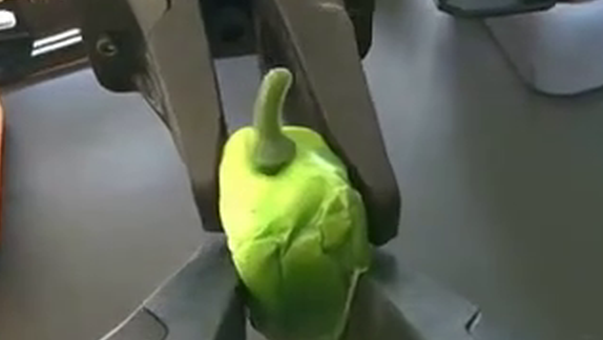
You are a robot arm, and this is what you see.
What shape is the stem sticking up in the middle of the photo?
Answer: Short and slightly curved
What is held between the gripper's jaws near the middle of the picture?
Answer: A green pepper
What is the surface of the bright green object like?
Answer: It is shiny, with creases and wrinkles.
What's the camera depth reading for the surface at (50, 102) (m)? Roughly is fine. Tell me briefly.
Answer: I'd say 0.51 meters.
